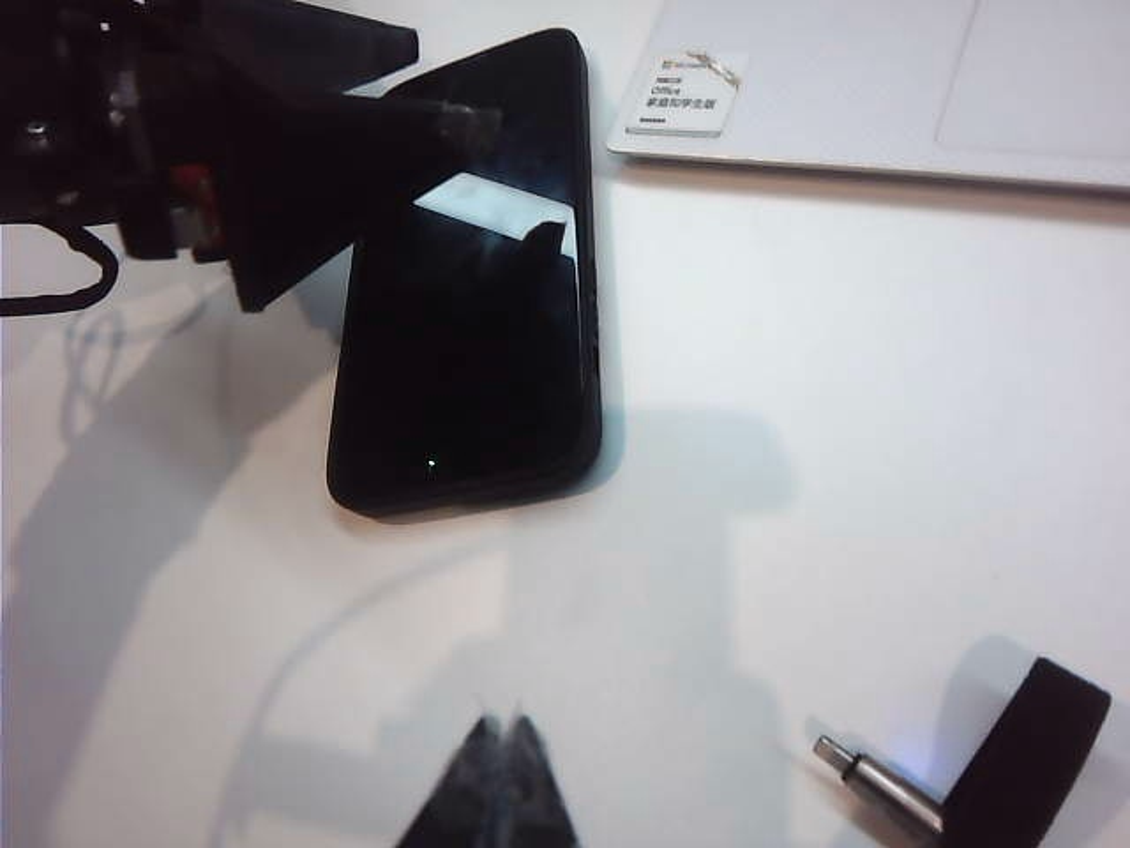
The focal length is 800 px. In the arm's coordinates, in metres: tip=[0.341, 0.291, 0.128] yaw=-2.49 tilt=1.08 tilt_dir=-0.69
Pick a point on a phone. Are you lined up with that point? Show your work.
Phone: pixel (468, 338)
Where the gripper would land, going straight down: (704, 786)
Gap right in the image ~ -0.058 m
Gap up in the image ~ 0.116 m
Image right, in the arm's axes = (cos(yaw), sin(yaw)) = (cos(-2.49), sin(-2.49)) = (-0.795, -0.606)
Image up, in the arm's axes = (-sin(yaw), cos(yaw)) = (0.606, -0.795)
Move = gap right * image right + gap up * image up = -0.058 * (-0.795, -0.606) + 0.116 * (0.606, -0.795) = (0.116, -0.057) m
Goal = tip + move = (0.341, 0.291) + (0.116, -0.057) = (0.457, 0.234) m
Length of the move = sqrt(0.116**2 + (-0.057)**2) = 0.129 m
Lined up (within 0.02 m)? 0.129 >= 0.02, so no
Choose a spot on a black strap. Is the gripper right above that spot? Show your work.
Black strap: pixel (1033, 744)
Where the gripper would land, going straight down: (704, 786)
Gap right in the image ~ 0.061 m
Gap up in the image ~ 0.006 m
Image right, in the arm's axes = (cos(yaw), sin(yaw)) = (cos(-2.49), sin(-2.49)) = (-0.795, -0.606)
Image up, in the arm's axes = (-sin(yaw), cos(yaw)) = (0.606, -0.795)
Move = gap right * image right + gap up * image up = 0.061 * (-0.795, -0.606) + 0.006 * (0.606, -0.795) = (-0.045, -0.042) m
Goal = tip + move = (0.341, 0.291) + (-0.045, -0.042) = (0.296, 0.249) m
Length of the move = sqrt((-0.045)**2 + (-0.042)**2) = 0.062 m
Lined up (within 0.02 m)? 0.062 >= 0.02, so no
